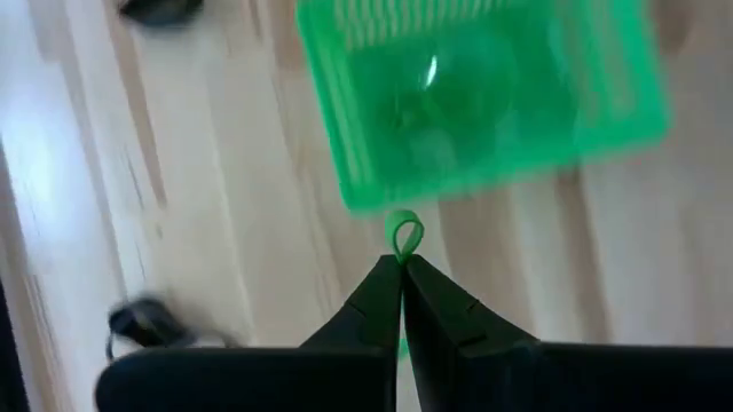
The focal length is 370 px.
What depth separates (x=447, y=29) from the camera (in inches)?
8.75

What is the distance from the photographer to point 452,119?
0.730 ft

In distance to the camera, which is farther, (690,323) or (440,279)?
(690,323)

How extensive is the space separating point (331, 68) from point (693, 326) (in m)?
0.257

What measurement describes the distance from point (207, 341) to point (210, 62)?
188 mm

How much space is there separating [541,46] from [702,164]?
11.6cm

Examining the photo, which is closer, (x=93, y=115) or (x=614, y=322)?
(x=614, y=322)

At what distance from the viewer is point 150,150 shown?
252 mm

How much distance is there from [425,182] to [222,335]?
0.577 feet

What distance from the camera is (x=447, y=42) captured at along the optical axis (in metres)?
0.223

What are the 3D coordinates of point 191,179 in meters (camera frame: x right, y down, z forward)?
(-0.119, -0.020, 0.249)

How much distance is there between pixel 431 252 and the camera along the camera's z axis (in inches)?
9.17

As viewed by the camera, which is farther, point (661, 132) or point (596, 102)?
point (596, 102)

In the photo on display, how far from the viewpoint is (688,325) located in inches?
8.53

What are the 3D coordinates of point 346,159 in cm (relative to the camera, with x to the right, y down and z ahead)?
(-1.1, -2.5, 18.9)

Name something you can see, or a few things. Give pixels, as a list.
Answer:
- green band (403, 238)

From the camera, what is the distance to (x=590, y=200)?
0.724 ft

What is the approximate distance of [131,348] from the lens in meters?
0.258
